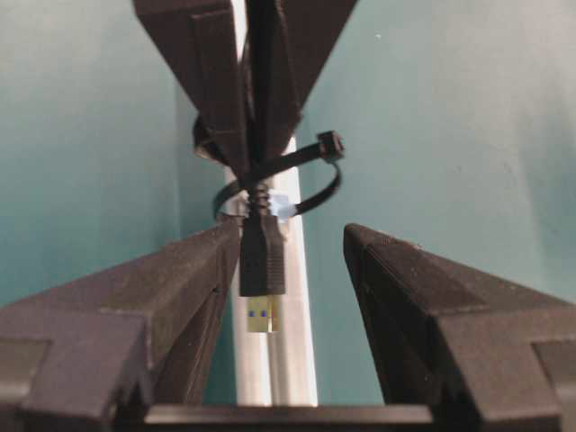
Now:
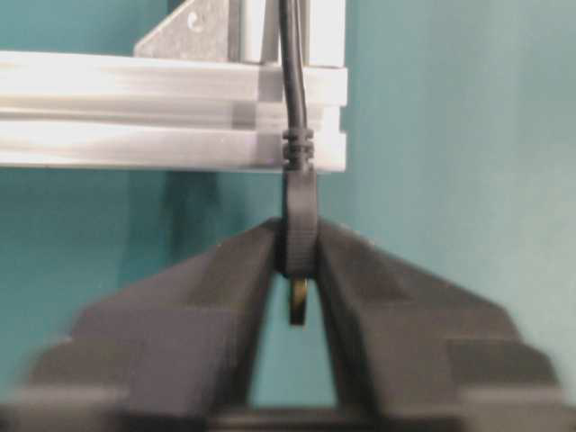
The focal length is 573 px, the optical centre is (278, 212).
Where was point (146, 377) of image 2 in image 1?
on the gripper
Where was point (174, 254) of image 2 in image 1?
out of view
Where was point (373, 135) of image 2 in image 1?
out of view
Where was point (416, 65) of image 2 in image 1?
out of view
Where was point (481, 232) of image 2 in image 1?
out of view
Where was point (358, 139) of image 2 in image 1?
out of view
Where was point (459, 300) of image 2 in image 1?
on the gripper
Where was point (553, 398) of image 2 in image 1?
on the gripper
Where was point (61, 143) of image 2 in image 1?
out of view
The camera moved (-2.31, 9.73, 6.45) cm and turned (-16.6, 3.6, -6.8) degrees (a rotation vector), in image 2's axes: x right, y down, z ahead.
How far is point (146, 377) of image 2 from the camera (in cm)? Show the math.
Match in image 1: it moves with the camera, so can't triangulate
Depth by eye ≈ 6.6 cm
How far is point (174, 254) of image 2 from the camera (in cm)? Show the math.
Match in image 1: out of view, so can't triangulate
Depth by eye ≈ 18.4 cm
